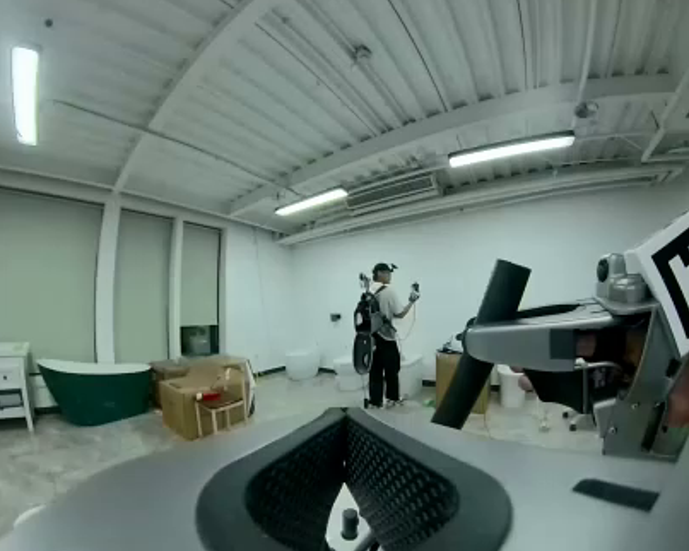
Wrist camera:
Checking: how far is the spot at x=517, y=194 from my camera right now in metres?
about 2.80 m

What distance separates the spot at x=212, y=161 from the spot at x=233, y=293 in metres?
about 2.22 m

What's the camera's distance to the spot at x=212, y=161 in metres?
about 2.70 m

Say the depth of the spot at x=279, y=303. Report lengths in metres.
about 4.93 m

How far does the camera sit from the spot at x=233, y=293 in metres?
about 4.15 m

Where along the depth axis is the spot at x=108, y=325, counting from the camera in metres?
about 2.50 m

